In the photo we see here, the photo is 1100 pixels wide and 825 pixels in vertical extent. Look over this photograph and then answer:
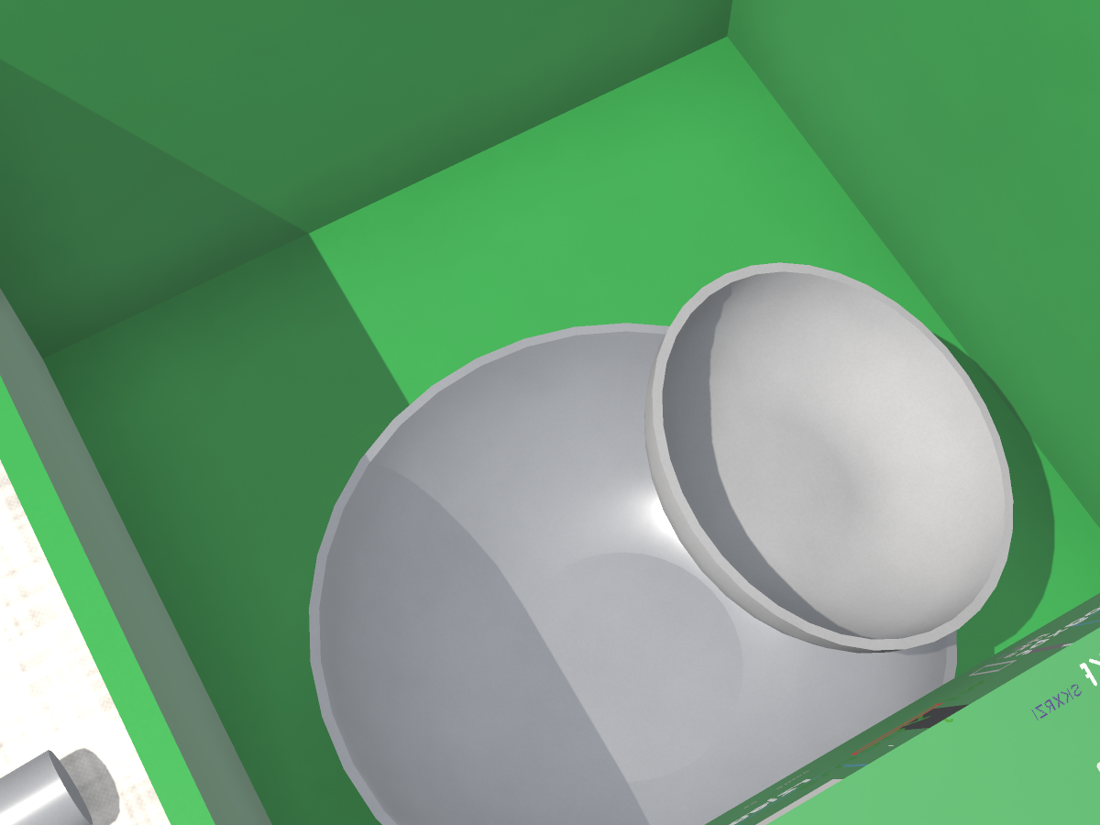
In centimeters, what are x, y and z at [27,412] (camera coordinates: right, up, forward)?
(-11.6, 0.0, 37.3)

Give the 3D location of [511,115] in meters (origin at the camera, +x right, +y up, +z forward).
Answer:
(-0.014, 0.110, 0.621)

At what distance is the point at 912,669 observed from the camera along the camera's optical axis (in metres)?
0.506

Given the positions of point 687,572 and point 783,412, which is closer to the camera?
point 783,412

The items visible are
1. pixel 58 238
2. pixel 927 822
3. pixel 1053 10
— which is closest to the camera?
pixel 927 822

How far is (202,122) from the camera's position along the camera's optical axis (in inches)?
20.93

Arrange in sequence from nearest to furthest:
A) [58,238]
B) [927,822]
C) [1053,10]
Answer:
[927,822], [1053,10], [58,238]

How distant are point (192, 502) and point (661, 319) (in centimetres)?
17.6

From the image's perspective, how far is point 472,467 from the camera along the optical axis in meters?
0.548

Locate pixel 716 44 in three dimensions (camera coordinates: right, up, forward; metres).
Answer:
(0.065, 0.143, 0.653)

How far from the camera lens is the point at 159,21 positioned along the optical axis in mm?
484

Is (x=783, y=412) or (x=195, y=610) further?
(x=195, y=610)

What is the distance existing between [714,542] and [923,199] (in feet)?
0.550

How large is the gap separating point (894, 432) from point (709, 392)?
6.2cm

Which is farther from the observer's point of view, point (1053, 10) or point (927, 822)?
point (1053, 10)

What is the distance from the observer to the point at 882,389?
513 millimetres

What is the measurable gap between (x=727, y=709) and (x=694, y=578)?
4.5 cm

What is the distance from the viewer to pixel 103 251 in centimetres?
56.1

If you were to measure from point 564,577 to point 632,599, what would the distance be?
24 mm

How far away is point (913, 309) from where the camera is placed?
0.603 metres

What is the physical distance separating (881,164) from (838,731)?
0.200 meters

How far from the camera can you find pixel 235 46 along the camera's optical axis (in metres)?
0.510

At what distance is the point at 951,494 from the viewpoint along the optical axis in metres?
0.501
